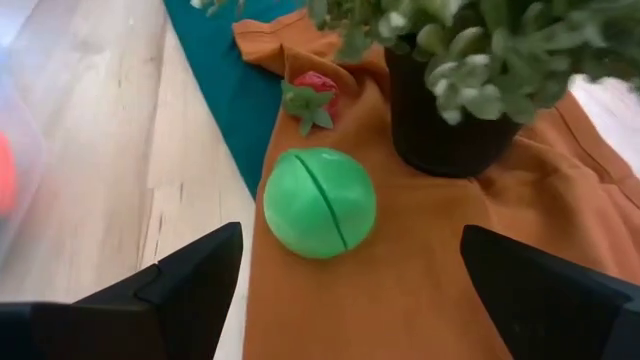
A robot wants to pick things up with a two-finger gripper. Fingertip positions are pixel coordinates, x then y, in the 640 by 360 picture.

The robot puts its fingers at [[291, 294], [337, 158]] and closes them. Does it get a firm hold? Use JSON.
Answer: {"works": true}

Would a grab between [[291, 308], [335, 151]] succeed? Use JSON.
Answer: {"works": true}

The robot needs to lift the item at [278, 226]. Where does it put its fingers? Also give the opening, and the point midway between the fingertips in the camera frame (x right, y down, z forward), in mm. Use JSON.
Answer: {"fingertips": [[246, 224], [394, 211]], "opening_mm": 72, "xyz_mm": [2, 17, 158]}

